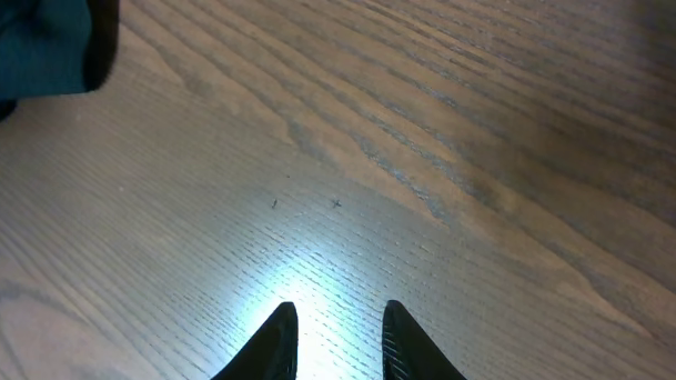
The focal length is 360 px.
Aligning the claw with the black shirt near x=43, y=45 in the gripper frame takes 206 mm left and 65 mm up.
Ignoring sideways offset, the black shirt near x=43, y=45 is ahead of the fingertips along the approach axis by 195 mm.
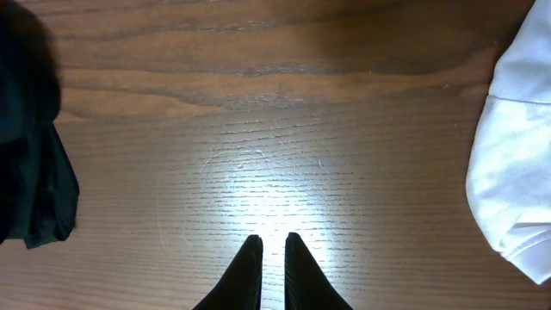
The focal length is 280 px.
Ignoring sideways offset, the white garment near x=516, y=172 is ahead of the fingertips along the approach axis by 62 mm.
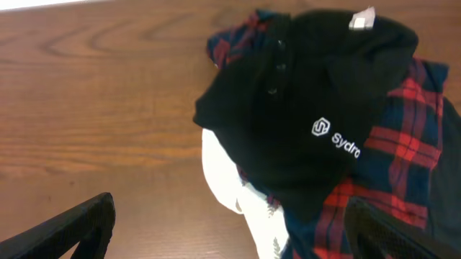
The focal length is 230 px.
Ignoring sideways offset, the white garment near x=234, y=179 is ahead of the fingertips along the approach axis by 196 mm.
